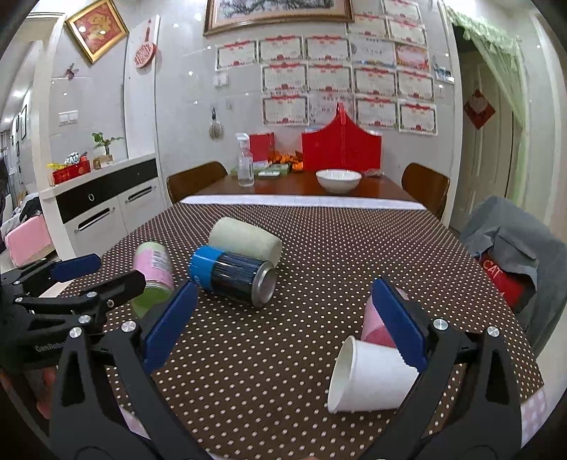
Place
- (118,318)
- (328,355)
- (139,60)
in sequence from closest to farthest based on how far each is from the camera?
(328,355) → (118,318) → (139,60)

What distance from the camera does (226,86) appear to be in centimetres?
114.4

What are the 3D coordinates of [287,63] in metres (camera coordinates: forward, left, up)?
(1.043, -0.020, 0.909)

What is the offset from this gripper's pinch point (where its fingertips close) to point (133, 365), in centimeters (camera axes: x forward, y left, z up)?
(-8.5, 4.8, -0.9)

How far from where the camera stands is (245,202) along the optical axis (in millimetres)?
661

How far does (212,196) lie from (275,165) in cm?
47.5

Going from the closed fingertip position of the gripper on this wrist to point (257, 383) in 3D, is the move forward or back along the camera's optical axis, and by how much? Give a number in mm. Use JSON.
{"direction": "forward", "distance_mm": 43}

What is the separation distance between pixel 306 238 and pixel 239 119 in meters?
1.059

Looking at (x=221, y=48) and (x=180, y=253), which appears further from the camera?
(x=221, y=48)

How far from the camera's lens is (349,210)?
1.915 feet

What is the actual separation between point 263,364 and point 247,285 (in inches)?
3.86

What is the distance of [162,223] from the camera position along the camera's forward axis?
54.4cm

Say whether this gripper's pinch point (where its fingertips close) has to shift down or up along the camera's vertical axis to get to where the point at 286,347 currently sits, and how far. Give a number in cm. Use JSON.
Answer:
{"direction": "down", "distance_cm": 10.8}

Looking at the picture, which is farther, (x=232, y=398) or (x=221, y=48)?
(x=221, y=48)

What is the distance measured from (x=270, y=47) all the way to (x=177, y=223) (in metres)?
1.156

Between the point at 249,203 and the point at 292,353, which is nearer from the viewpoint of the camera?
the point at 292,353

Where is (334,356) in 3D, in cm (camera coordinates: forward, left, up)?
(20.1, -5.5, -15.0)

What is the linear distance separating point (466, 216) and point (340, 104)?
184.7 cm

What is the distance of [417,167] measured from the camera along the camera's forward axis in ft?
3.073

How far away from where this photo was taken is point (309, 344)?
0.717ft

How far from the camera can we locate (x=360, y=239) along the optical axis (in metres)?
0.432

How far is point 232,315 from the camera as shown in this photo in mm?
264

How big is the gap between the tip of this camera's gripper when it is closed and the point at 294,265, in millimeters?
240

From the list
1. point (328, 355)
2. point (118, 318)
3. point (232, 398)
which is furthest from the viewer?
point (118, 318)

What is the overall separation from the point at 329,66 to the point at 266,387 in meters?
1.371

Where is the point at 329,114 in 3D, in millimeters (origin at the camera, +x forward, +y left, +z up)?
(1133, -261, 599)

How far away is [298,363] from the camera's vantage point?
196 mm
